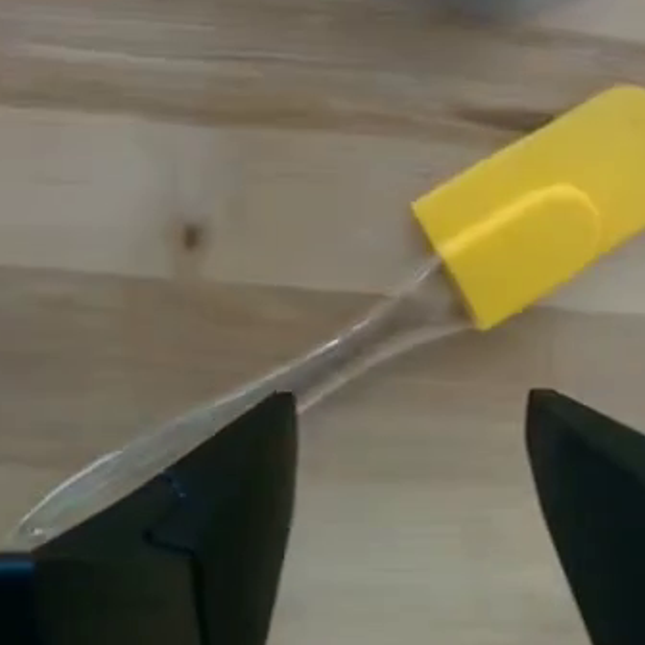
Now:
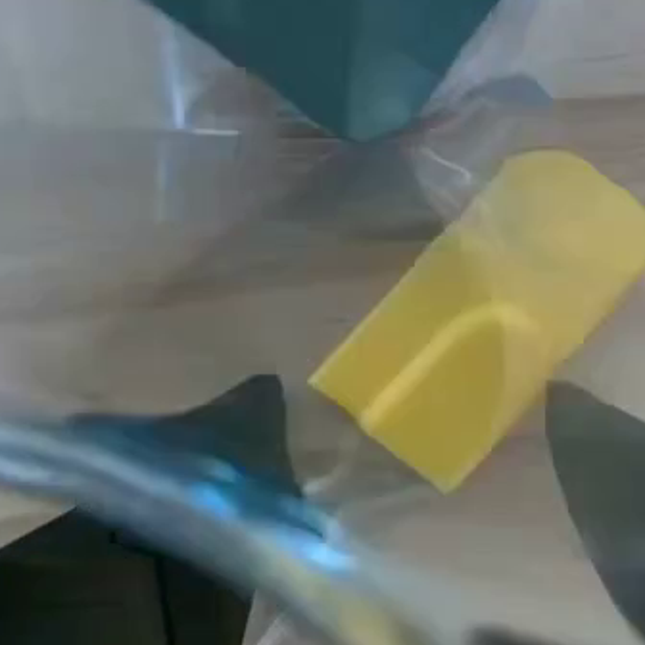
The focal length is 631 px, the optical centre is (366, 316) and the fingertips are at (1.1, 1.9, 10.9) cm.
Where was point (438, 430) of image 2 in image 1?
[503, 271]
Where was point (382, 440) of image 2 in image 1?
[454, 268]
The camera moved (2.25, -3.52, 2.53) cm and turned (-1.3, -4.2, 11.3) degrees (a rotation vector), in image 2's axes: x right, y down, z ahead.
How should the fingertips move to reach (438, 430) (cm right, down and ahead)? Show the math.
Same point in image 1: (503, 271)
Lens distortion: small
Corrected for the turn = (503, 271) rotated by (1.3, 4.2, -11.3) degrees = (539, 225)
Disparity in y = 225 − 430 = -205 px
Pixels from centre = 225 − 316 = -91 px
Depth = (focal length × move down − pixels from centre × move ahead) ÷ disparity = (631 × (-3.52) − (-91) × 2.53) ÷ (-205) = (-2221.12 − (-230.23)) ÷ (-205) = -1990.89 ÷ (-205) = 9.7 cm
Right of the camera = (x − centre x) × depth ÷ focal length = (438 − 366) × 9.7 ÷ 631 = 1.1 cm
Down from the camera = (y − centre y) × depth ÷ focal length = (430 − 316) × 9.7 ÷ 631 = 1.8 cm
From the fingertips = (right, down, depth) − fingertips = (1.1, 1.8, 9.7) − (1.1, 1.9, 10.9) = (0.0, -0.1, -1.2) cm
Between the fingers? yes
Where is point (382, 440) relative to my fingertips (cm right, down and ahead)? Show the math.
Same point in image 1: (454, 268)
Lens distortion: small
Corrected for the turn = (454, 268) rotated by (1.3, 4.2, -11.3) degrees = (489, 232)
Disparity in y = 232 − 440 = -208 px
Pixels from centre = 232 − 316 = -84 px
Depth = (focal length × move down − pixels from centre × move ahead) ÷ disparity = (631 × (-3.52) − (-84) × 2.53) ÷ (-208) = (-2221.12 − (-212.52)) ÷ (-208) = -2008.6 ÷ (-208) = 9.7 cm
Right of the camera = (x − centre x) × depth ÷ focal length = (382 − 366) × 9.7 ÷ 631 = 0.2 cm
Down from the camera = (y − centre y) × depth ÷ focal length = (440 − 316) × 9.7 ÷ 631 = 1.9 cm
From the fingertips = (right, down, depth) − fingertips = (0.2, 1.9, 9.7) − (1.1, 1.9, 10.9) = (-0.9, 0.0, -1.2) cm
Between the fingers? yes
